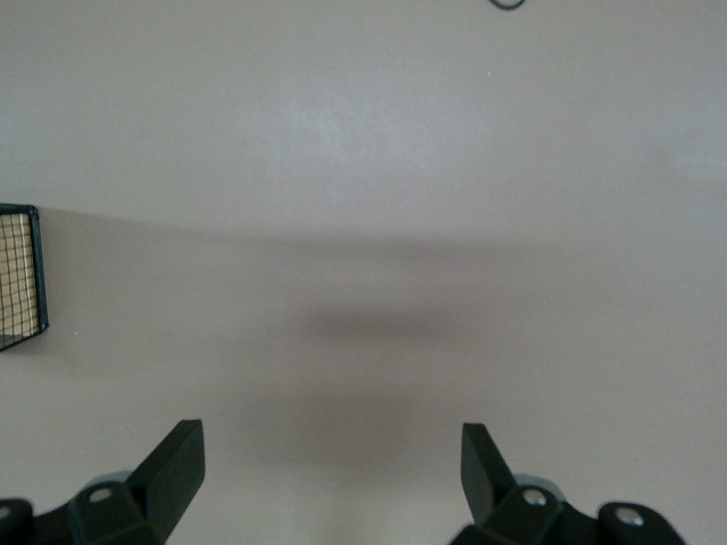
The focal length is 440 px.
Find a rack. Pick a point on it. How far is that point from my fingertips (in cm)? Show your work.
Where the fingertips would meet: at (337, 434), depth ≈ 16.4 cm
Rack: at (19, 278), depth ≈ 51.4 cm
Forward = object depth - fingertip depth = 51.4 - 16.4 = 35.0 cm
Right of the fingertips ≈ -39.9 cm
Down from the fingertips ≈ -5.4 cm
Distance = sqrt(forward^2 + right^2 + down^2) = sqrt(35.0^2 + (-39.9)^2 + (-5.4)^2) = 53.3 cm
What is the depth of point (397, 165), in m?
0.51
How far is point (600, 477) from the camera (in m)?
0.60
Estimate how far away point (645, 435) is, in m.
0.58
